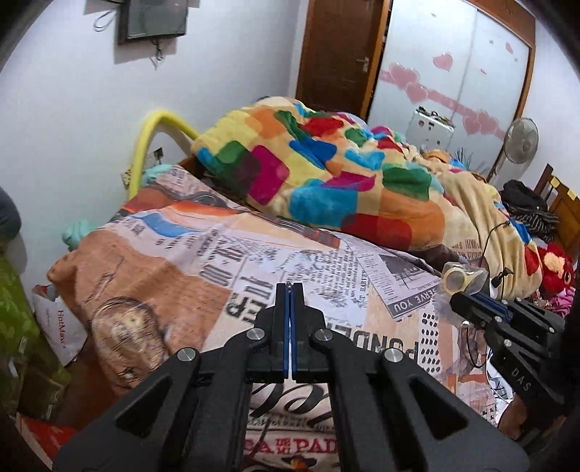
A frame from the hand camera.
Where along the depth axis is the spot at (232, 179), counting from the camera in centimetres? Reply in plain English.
The camera sees the spot at (232, 179) at a depth of 64.1 cm.

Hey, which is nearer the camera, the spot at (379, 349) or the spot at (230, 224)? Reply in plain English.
Looking at the spot at (379, 349) and the spot at (230, 224), the camera sits closer to the spot at (379, 349).

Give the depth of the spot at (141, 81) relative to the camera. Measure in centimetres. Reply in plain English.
The depth of the spot at (141, 81) is 73.3 cm.

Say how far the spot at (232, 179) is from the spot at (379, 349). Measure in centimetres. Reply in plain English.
A straight line from the spot at (232, 179) to the spot at (379, 349) would be 57.9 cm long.

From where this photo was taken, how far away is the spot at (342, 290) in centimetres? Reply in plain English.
By my estimate, the spot at (342, 290) is 37.1 cm from the camera.

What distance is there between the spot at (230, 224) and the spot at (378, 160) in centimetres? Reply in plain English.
The 3D distance between the spot at (230, 224) and the spot at (378, 160) comes to 51.3 cm.

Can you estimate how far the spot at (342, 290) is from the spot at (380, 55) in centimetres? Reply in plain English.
The Euclidean distance from the spot at (380, 55) to the spot at (342, 290) measures 201.8 cm.

